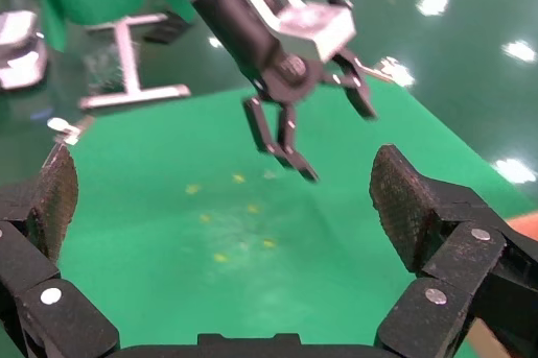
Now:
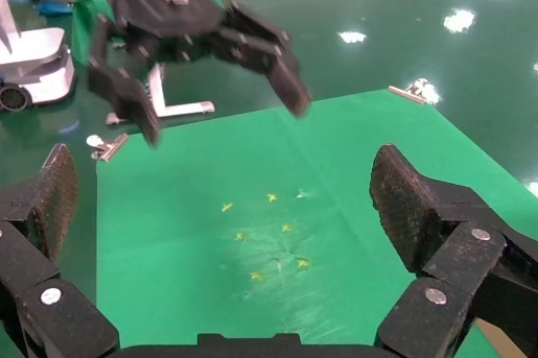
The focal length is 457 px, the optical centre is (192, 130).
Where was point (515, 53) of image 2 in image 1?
[486, 35]
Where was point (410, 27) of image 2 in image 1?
[383, 9]
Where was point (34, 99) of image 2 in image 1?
[5, 85]
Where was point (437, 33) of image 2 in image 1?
[410, 16]
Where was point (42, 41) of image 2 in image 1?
[11, 25]
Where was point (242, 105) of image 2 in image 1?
[215, 88]
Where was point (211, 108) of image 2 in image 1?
[186, 92]
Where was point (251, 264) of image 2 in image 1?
[216, 246]
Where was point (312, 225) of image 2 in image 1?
[279, 206]
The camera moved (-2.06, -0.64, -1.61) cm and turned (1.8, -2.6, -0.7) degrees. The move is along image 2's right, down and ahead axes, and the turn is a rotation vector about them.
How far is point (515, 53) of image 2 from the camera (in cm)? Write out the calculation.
In image 1: (486, 35)
Lens distortion: small
Without the rotation = (486, 35) rotated by (-1.8, 2.6, 0.7) degrees = (515, 51)
Disparity in y = 51 − 53 = -2 px, too small to triangulate
Estimated depth ≈ 229.4 cm
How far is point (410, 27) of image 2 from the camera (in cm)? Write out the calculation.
In image 1: (383, 9)
Lens distortion: small
Without the rotation = (383, 9) rotated by (-1.8, 2.6, 0.7) degrees = (408, 24)
Disparity in y = 24 − 27 = -3 px, too small to triangulate
Estimated depth ≈ 254.7 cm
